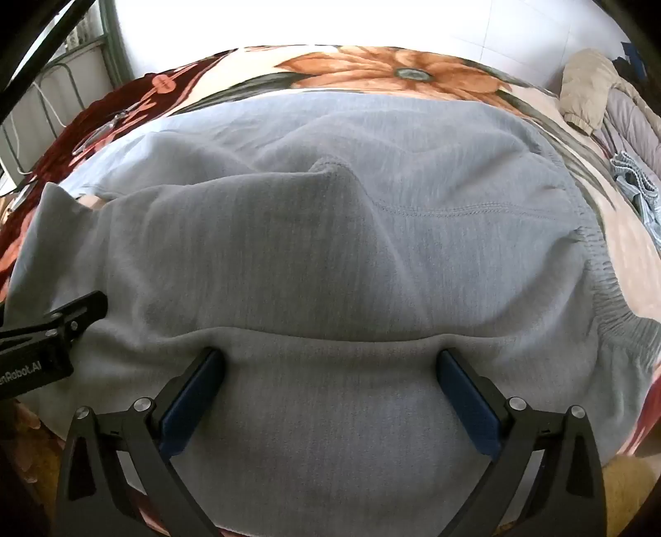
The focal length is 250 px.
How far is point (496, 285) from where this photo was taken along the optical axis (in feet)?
0.34

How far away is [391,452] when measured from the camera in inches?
3.03

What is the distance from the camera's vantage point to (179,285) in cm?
10.2

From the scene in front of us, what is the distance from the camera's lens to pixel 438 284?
0.10 metres

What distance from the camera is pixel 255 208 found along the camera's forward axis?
9.4 cm

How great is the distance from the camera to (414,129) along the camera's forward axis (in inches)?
6.10

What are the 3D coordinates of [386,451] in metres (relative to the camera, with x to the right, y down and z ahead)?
(0.021, 0.065, 0.077)

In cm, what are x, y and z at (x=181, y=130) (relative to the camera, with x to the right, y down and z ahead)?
(-15.3, -15.1, 19.6)

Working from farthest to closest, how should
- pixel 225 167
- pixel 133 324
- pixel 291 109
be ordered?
pixel 291 109, pixel 225 167, pixel 133 324

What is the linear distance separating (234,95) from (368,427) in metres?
0.42

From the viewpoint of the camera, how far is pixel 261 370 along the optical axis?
9.2cm

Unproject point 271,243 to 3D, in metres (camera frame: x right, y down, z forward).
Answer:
(-0.023, -0.013, 0.095)

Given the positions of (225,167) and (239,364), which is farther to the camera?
(225,167)

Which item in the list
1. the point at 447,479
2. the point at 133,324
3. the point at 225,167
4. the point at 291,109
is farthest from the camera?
the point at 291,109

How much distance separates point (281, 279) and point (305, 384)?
4.1 centimetres

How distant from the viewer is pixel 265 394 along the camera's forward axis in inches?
3.46

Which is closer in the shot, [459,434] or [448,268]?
[459,434]

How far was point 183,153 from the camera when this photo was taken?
5.94 inches

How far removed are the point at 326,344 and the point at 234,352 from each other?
0.122ft

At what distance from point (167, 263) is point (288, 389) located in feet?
0.27

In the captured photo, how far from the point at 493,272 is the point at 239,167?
14.8 cm

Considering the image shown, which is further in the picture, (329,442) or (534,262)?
(534,262)

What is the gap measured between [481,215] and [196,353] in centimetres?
15.1
